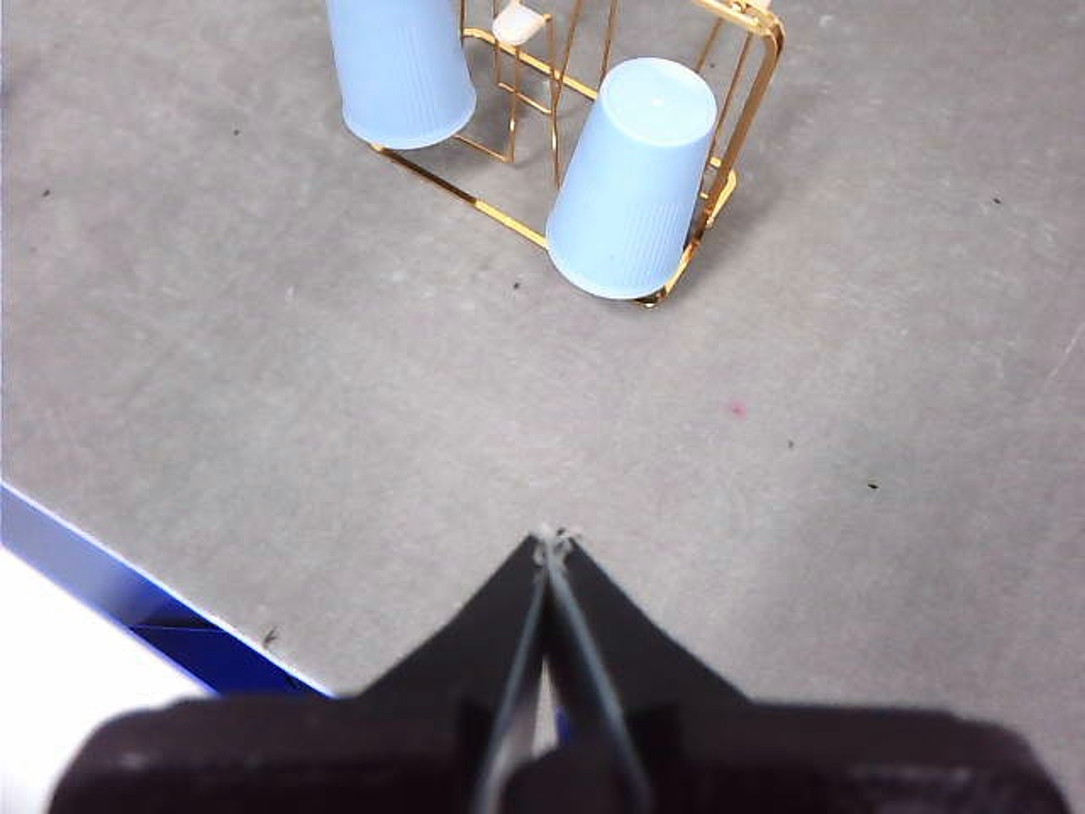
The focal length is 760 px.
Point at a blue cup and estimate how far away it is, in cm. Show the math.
Pixel: (628, 195)
Opposite edges: (595, 294), (673, 63)
Span in the image = √((673 - 595)² + (294 - 63)²) = 244 px
Real span ≈ 12.7 cm
Distance from the camera = focal length × real span / span in the image = 760 × 12.7 / 244 = 39.6 cm
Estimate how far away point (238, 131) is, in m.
0.506
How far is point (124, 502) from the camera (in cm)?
41.3
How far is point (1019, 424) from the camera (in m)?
0.479
